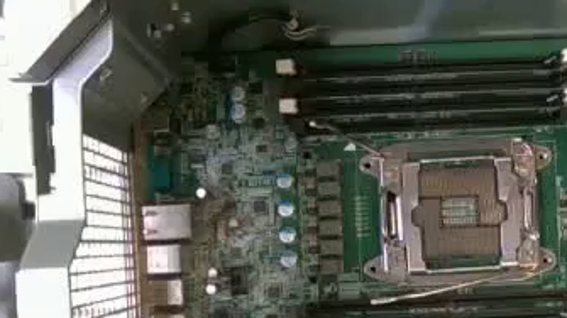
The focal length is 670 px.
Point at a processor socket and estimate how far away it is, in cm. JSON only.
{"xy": [457, 202], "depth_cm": 35.5}
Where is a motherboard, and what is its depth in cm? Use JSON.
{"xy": [451, 249], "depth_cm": 35.4}
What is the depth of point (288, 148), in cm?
35.3
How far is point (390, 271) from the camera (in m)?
0.35
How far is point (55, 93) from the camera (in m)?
0.22
